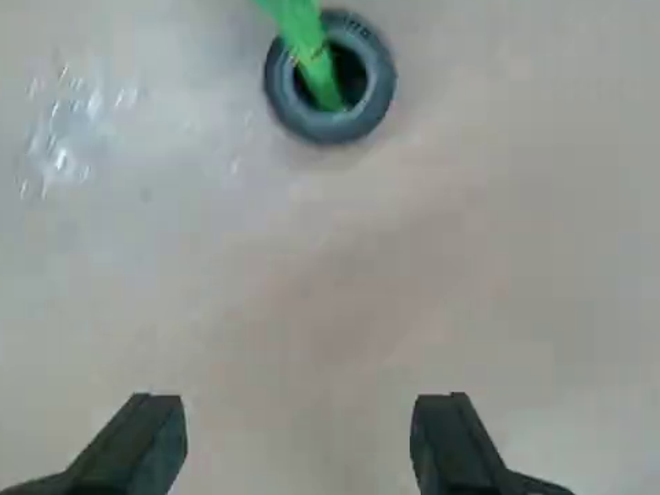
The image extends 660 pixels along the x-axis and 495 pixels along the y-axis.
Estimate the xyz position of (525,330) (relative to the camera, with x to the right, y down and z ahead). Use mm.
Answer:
(235, 100, 634)

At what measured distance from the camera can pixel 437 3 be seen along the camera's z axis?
21.33 inches

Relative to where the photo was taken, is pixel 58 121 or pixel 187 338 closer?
pixel 58 121

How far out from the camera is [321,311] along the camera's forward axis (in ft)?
1.99

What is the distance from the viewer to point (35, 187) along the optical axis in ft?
1.81

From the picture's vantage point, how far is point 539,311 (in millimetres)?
630

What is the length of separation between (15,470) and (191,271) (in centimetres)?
32.0

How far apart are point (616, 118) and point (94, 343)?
0.63 m

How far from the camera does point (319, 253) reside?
0.59 meters

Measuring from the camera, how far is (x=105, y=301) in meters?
0.58

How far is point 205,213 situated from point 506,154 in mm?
336

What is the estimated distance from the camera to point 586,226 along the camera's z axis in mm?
610

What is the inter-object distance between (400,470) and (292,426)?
0.15m

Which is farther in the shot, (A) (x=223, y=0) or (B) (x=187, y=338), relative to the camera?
(B) (x=187, y=338)

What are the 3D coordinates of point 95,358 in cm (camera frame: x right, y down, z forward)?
(-26.2, 12.4, 59.9)

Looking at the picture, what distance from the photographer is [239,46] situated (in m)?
0.54

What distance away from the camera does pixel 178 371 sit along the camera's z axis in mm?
610

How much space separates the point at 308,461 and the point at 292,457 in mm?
21

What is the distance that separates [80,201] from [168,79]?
158mm

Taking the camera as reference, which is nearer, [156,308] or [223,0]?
[223,0]

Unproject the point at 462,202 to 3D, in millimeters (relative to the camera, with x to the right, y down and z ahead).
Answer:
(148, -50, 592)
